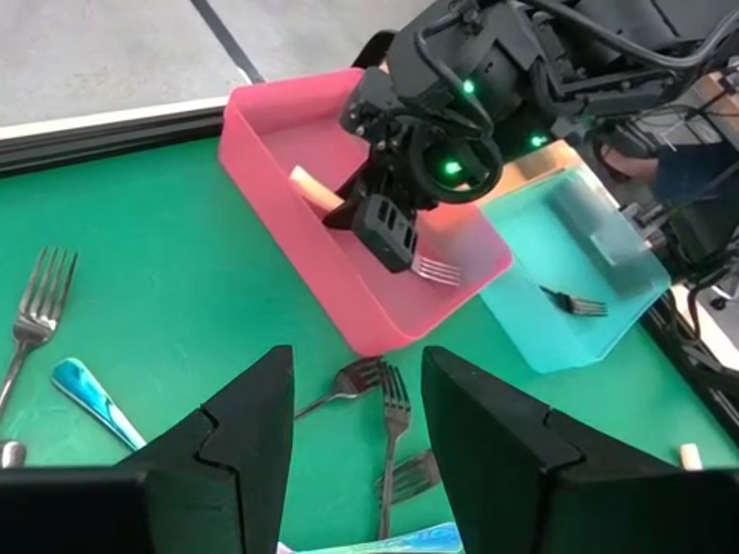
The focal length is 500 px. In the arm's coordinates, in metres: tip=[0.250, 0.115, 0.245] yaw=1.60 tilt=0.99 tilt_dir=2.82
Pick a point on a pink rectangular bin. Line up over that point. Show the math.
Pink rectangular bin: pixel (361, 294)
Spot straight below the gripper: (142, 509)
Offset right in the image ≈ 0.128 m
Offset up in the image ≈ 0.152 m
Image right, in the arm's axes = (cos(yaw), sin(yaw)) = (cos(1.60), sin(1.60)) = (-0.029, 1.000)
Image up, in the arm's axes = (-sin(yaw), cos(yaw)) = (-1.000, -0.029)
Move = offset right × image right + offset up × image up = 0.128 × (-0.029, 1.000) + 0.152 × (-1.000, -0.029) = (-0.156, 0.124) m
Goal = tip + move = (0.250, 0.115) + (-0.156, 0.124) = (0.094, 0.239) m
Distance to move = √((-0.156)² + 0.124²) = 0.199 m
Lined up to begin with (within 0.02 m)? 0.199 ≥ 0.02, so no
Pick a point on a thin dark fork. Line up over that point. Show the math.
Thin dark fork: pixel (50, 283)
Spot straight below the gripper: (142, 509)
Offset right in the image ≈ -0.084 m
Offset up in the image ≈ 0.133 m
Image right, in the arm's axes = (cos(yaw), sin(yaw)) = (cos(1.60), sin(1.60)) = (-0.029, 1.000)
Image up, in the arm's axes = (-sin(yaw), cos(yaw)) = (-1.000, -0.029)
Move = offset right × image right + offset up × image up = -0.084 × (-0.029, 1.000) + 0.133 × (-1.000, -0.029) = (-0.131, -0.088) m
Goal = tip + move = (0.250, 0.115) + (-0.131, -0.088) = (0.119, 0.027) m
Distance to move = √((-0.131)² + (-0.088)²) = 0.158 m
Lined up to begin with (within 0.02 m)? 0.158 ≥ 0.02, so no
